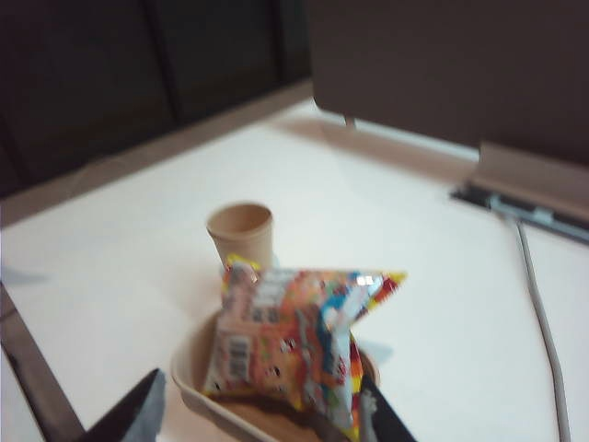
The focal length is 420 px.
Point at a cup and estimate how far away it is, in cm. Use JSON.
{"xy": [250, 218], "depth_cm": 51.7}
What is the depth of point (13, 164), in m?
2.630
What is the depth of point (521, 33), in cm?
59.4
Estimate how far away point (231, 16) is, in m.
3.261
